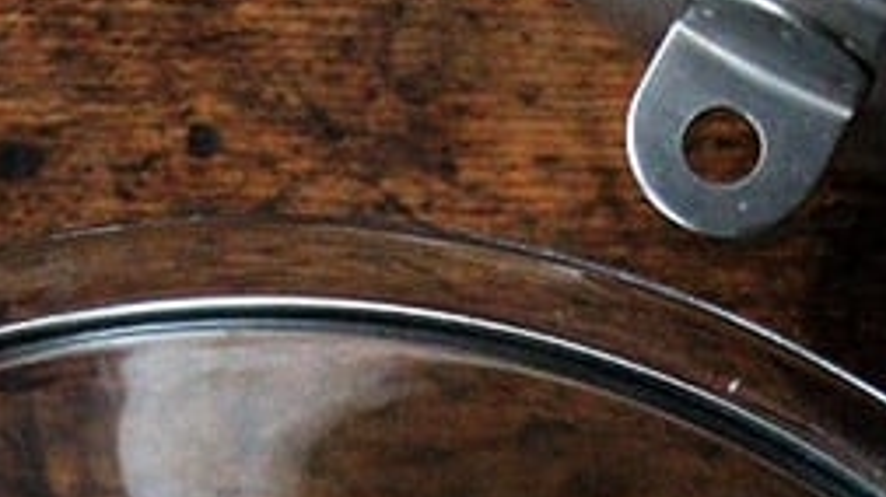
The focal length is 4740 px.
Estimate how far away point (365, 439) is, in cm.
63.4
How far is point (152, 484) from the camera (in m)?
0.634
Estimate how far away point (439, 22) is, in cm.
65.7
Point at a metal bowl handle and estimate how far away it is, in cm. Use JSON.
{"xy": [740, 110], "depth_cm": 56.1}
